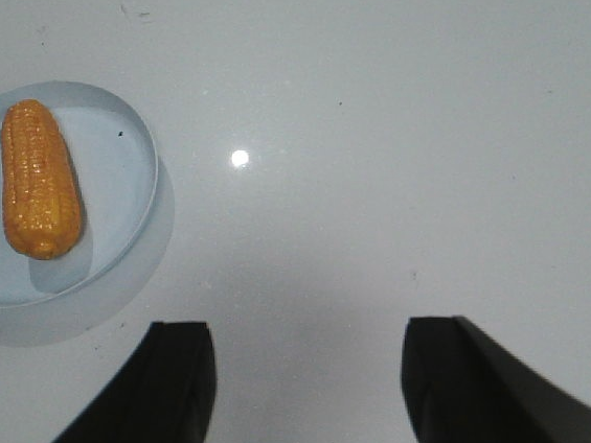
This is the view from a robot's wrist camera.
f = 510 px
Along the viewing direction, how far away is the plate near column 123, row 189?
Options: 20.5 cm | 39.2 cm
39.2 cm
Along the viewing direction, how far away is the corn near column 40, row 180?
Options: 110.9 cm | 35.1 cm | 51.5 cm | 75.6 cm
35.1 cm
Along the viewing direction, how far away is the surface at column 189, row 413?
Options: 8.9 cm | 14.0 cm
8.9 cm
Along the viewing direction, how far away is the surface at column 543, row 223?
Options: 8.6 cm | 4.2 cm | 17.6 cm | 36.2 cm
36.2 cm
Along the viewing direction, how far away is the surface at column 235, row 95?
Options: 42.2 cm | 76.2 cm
42.2 cm
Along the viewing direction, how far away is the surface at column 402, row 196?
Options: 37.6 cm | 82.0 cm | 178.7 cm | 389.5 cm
37.6 cm
